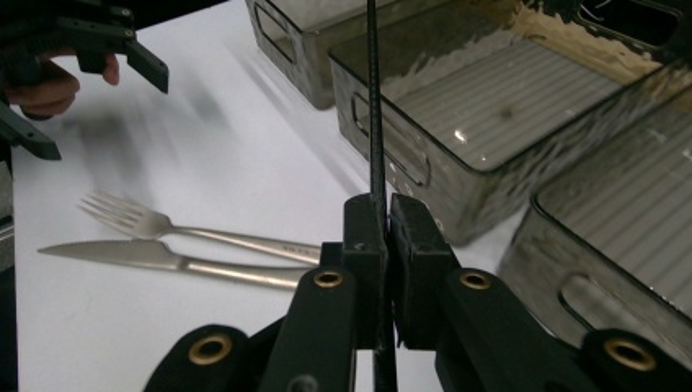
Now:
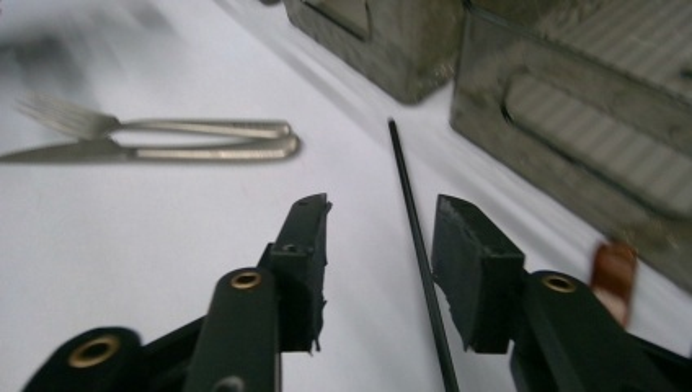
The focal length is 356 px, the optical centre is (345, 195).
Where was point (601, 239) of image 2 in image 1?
out of view
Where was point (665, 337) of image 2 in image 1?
out of view
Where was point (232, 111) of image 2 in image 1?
[282, 228]
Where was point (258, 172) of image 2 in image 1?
hidden
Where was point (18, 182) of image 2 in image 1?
[72, 278]
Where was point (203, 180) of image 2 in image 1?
[251, 306]
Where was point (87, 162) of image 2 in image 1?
[138, 266]
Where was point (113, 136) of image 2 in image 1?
[166, 240]
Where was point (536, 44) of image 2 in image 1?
[604, 265]
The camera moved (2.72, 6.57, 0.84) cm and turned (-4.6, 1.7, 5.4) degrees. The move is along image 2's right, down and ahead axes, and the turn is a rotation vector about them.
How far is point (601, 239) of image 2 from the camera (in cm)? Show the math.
Match in image 1: out of view, so can't triangulate
Depth by eye ≈ 16.7 cm
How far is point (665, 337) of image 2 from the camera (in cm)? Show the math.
Match in image 1: out of view, so can't triangulate
Depth by eye ≈ 14.5 cm
